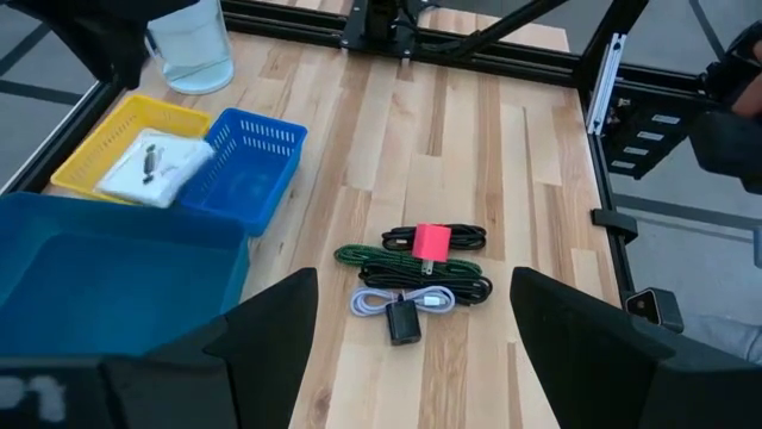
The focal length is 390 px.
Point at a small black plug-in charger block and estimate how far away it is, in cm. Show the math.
Location: (400, 310)
Opposite edges: (399, 297), (407, 343)
Apparent size = sqrt((407 - 399)^2 + (343 - 297)^2) = 47 px
Physical size: about 4.6 cm
Distance = focal length * physical size / apparent size = 390 * 4.6 / 47 = 38.2 cm
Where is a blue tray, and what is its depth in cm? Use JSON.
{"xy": [123, 273], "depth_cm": 42.2}
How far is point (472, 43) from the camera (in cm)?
65.2
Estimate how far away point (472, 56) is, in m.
0.68
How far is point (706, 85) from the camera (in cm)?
68.2
